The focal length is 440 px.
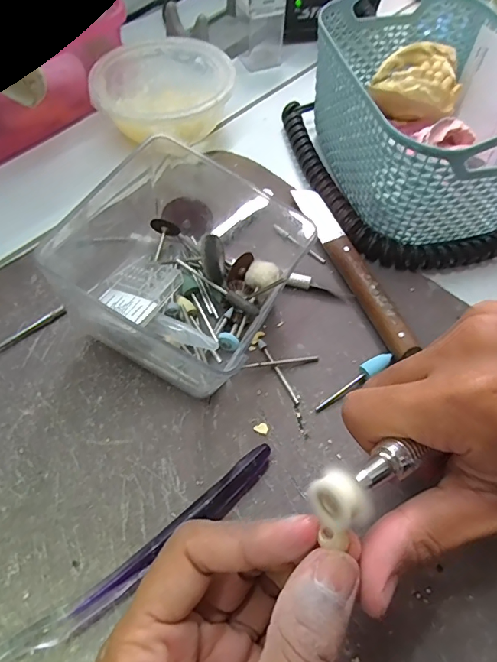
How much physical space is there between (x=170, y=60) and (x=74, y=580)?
0.34 meters

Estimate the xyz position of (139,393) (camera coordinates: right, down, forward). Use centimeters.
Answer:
(-5.7, 3.3, 23.0)

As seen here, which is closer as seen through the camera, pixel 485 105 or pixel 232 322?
pixel 232 322

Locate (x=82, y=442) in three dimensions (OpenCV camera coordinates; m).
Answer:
(-0.081, 0.054, 0.216)

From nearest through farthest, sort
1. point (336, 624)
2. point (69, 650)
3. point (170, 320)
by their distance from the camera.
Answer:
1. point (336, 624)
2. point (69, 650)
3. point (170, 320)

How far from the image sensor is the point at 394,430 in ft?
0.50

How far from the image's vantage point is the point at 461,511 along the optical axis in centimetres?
14.9

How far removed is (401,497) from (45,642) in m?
0.15

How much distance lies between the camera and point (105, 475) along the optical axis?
0.21 m

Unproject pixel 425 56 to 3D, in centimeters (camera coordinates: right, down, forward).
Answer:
(11.9, -18.4, 29.6)

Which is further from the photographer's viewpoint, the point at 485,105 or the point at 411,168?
the point at 485,105

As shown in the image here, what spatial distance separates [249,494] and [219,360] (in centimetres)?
6.6

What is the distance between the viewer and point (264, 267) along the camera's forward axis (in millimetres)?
242

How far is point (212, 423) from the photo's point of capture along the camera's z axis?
0.732 ft

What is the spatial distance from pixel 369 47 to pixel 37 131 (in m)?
0.26

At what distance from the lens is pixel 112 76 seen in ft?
1.05

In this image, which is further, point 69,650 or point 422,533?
point 69,650

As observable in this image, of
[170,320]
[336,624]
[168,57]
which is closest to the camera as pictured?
[336,624]

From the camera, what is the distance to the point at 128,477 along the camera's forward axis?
0.21 metres

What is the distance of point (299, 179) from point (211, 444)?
210 mm

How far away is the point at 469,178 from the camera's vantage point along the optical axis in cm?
23.1

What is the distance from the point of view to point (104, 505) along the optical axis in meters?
0.20
